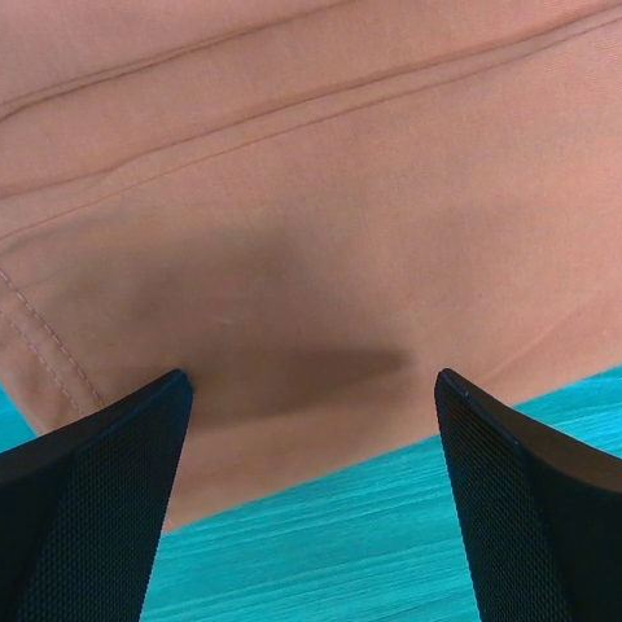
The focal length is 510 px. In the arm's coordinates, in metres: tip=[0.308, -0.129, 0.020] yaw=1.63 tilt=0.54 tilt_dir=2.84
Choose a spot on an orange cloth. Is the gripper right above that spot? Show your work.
Orange cloth: at (307, 204)
Where the gripper would land: (305, 359)
Gap right in the picture ≈ 0.002 m
Gap up in the picture ≈ 0.048 m
Picture right, in the arm's axes = (cos(yaw), sin(yaw)) = (cos(1.63), sin(1.63)) = (-0.059, 0.998)
Picture up, in the arm's axes = (-sin(yaw), cos(yaw)) = (-0.998, -0.059)
Move = gap right × picture right + gap up × picture up = 0.002 × (-0.059, 0.998) + 0.048 × (-0.998, -0.059) = (-0.048, -0.001) m
Target = tip + move = (0.308, -0.129) + (-0.048, -0.001) = (0.260, -0.130) m
Distance to move = √((-0.048)² + (-0.001)²) = 0.048 m
Lined up (within 0.02 m)? 0.048 ≥ 0.02, so no
